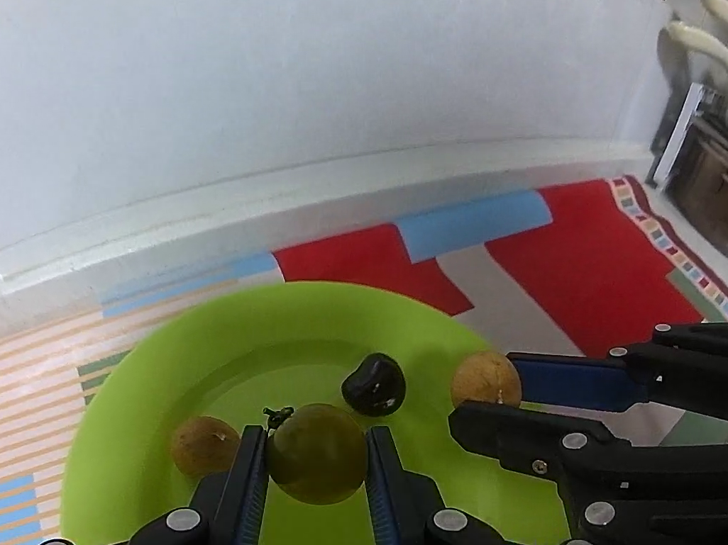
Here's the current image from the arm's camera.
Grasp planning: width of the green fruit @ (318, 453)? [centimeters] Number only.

2.6

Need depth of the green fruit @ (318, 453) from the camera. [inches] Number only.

4.1

